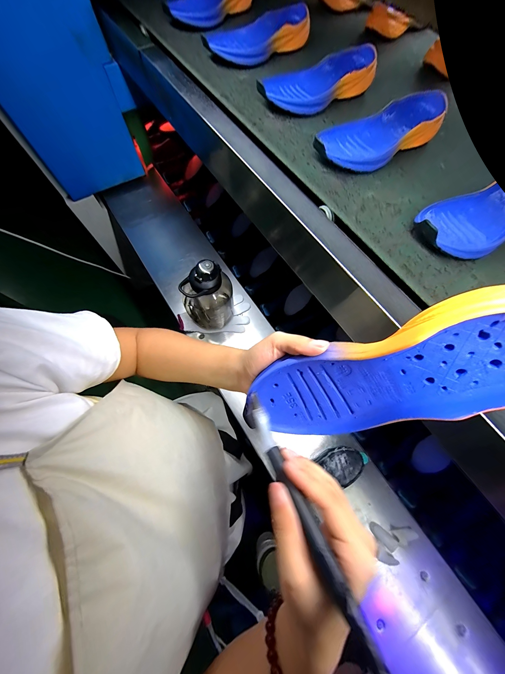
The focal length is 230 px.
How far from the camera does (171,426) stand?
0.913 feet

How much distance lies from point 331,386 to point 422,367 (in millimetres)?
76

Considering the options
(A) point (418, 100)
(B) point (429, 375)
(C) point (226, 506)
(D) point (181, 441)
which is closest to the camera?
(B) point (429, 375)

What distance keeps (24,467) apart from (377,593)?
0.750m

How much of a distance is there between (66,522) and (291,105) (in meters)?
0.624

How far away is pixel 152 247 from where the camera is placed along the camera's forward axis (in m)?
0.835

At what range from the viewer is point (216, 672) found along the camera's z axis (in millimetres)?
223

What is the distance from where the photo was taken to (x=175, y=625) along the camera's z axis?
0.581ft

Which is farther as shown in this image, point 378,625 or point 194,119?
point 378,625

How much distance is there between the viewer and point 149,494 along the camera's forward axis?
0.663 ft

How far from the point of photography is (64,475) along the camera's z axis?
0.523ft

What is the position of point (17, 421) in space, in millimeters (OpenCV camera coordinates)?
(-158, 57, 155)

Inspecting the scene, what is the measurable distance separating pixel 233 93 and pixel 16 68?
1.696 ft

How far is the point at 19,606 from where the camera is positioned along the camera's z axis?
121 mm

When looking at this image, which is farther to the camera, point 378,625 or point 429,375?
point 378,625

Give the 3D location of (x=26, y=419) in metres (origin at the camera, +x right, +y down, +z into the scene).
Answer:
(-0.156, 0.057, 0.160)

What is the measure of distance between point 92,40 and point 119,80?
104 millimetres

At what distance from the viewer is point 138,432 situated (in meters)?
0.229

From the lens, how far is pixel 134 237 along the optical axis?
32.72 inches

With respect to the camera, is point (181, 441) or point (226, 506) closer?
point (181, 441)

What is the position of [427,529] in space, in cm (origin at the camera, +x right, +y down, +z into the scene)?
(46.7, 51.4, 61.6)

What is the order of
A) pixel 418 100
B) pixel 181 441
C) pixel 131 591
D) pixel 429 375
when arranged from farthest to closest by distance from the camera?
1. pixel 418 100
2. pixel 181 441
3. pixel 429 375
4. pixel 131 591

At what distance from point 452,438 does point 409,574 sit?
330 millimetres
